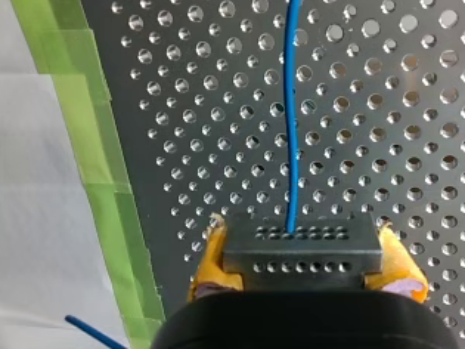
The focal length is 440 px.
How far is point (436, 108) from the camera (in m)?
0.254
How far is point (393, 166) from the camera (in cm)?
27.5
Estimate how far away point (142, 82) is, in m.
0.288
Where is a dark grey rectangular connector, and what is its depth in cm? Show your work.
Pixel: (319, 258)
Endpoints: (223, 253), (381, 251)
Size in pixels = √((381 − 223)² + (253 − 251)²) = 158 px
Physical size ≈ 4.0 cm
Distance from the camera = focal length × physical size / size in pixels = 440 × 4.0 / 158 = 11.1 cm
